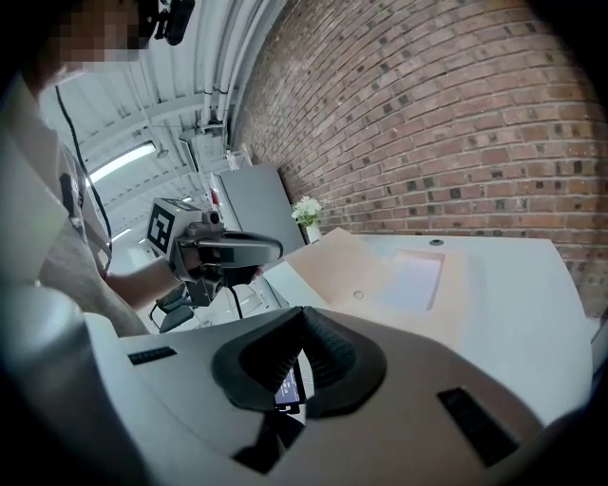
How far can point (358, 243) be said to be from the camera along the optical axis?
575 mm

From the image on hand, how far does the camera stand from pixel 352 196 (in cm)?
80.9

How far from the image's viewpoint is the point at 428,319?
0.19 meters

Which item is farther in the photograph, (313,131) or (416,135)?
(313,131)

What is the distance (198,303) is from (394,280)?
0.49 meters

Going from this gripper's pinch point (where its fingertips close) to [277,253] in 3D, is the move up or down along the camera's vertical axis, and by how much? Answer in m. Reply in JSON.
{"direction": "up", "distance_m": 0.033}

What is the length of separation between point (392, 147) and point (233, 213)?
109.7 centimetres

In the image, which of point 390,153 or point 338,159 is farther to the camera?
point 338,159

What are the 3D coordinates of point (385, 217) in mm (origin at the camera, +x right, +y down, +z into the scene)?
(428, -109, 699)

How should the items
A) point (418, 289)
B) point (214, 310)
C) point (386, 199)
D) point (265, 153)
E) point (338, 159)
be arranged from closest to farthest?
point (418, 289)
point (386, 199)
point (338, 159)
point (265, 153)
point (214, 310)

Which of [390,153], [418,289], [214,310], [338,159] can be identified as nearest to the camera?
[418,289]

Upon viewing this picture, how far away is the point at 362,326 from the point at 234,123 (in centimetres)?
278.8

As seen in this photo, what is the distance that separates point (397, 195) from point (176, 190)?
17.749ft

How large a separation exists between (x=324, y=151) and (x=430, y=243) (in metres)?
0.77

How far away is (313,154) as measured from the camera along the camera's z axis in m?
0.91

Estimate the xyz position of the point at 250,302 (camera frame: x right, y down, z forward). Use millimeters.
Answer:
(-774, 921, 1900)

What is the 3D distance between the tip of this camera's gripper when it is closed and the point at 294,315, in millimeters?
14

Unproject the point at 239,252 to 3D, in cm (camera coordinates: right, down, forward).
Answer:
(-7.8, 1.6, 16.5)

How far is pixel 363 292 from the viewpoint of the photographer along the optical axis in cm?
39.6

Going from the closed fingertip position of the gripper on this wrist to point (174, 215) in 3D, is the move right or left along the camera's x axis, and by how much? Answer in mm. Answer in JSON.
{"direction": "left", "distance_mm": 147}

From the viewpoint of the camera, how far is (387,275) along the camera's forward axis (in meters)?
0.42

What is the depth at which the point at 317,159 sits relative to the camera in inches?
35.40

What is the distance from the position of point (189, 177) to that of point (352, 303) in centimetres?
504.8

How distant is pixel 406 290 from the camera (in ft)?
1.09

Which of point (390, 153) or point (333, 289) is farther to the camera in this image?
point (390, 153)

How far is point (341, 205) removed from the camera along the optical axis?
917 millimetres

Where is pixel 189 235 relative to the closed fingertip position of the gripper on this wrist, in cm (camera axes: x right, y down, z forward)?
(-14.0, -5.6, 5.0)
